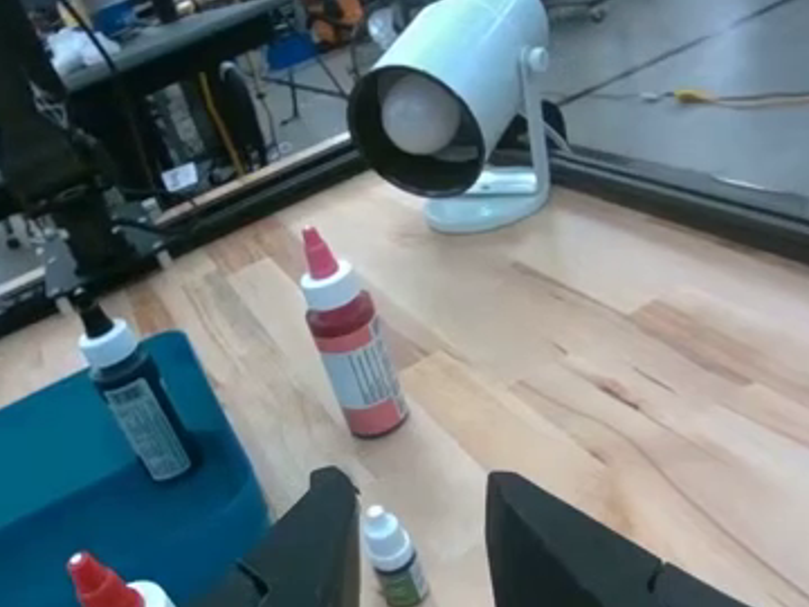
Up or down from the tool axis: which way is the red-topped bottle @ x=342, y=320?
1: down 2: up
1: down
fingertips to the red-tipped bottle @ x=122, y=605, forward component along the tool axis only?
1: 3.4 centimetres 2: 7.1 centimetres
2: 7.1 centimetres
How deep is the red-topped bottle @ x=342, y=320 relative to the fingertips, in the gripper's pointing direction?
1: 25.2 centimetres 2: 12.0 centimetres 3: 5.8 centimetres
1: 25.2 centimetres
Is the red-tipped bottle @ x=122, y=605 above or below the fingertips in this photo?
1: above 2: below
2: below
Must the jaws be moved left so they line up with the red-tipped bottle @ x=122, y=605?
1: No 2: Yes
2: Yes
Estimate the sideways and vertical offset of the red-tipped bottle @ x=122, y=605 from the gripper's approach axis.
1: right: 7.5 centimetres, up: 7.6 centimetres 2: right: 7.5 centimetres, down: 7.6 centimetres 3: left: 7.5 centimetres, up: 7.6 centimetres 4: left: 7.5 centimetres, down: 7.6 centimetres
4: left: 7.5 centimetres, down: 7.6 centimetres
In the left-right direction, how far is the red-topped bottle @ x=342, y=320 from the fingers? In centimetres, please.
left: 1.7 centimetres
